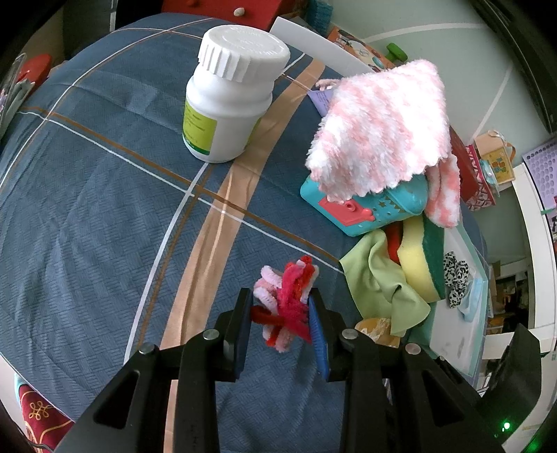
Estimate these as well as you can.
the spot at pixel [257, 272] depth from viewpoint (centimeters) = 14
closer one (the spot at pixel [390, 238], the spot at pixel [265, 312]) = spot at pixel [265, 312]
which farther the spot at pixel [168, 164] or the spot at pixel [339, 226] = spot at pixel [339, 226]
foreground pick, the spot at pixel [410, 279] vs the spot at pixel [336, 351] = spot at pixel [336, 351]
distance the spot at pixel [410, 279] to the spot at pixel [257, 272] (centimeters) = 11
